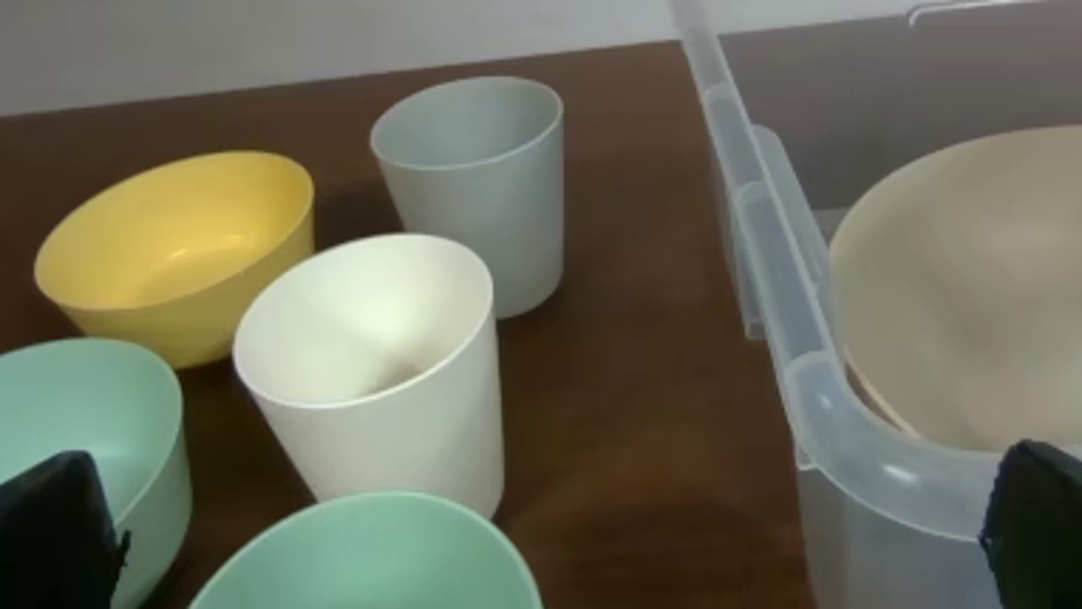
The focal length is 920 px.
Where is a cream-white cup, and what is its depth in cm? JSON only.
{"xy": [366, 335], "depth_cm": 30.9}
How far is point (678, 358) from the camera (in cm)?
35.4
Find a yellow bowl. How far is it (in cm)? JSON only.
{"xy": [157, 259], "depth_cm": 44.5}
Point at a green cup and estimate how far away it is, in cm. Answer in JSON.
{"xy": [378, 590], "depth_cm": 21.5}
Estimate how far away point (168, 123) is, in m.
0.605
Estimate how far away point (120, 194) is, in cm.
43.5
